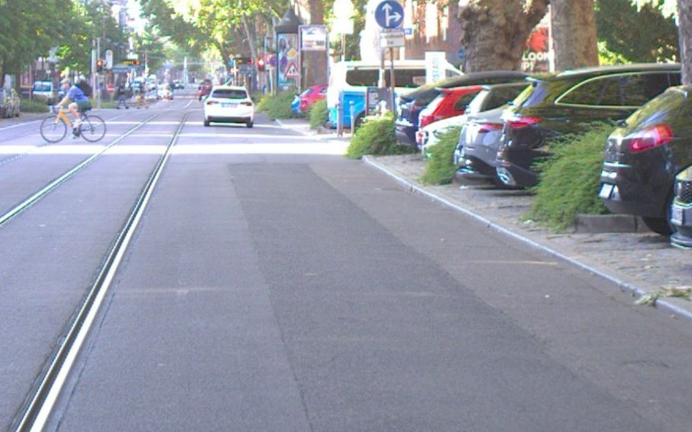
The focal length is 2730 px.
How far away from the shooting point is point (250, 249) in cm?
2468

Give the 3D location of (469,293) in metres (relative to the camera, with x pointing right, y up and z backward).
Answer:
(0.90, -0.56, -19.99)

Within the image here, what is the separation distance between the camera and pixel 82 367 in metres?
14.9

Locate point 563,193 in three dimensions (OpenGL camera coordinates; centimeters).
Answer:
(232, 24, -2935)

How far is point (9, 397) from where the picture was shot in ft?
42.4

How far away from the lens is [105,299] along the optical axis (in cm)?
1902

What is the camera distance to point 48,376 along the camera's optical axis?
14.0 metres

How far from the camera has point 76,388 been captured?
45.2 ft

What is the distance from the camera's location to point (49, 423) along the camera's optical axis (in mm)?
12381

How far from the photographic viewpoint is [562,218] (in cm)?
2966

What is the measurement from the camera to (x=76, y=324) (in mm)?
17011

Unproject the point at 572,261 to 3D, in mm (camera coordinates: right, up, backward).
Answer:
(1964, -395, -23884)
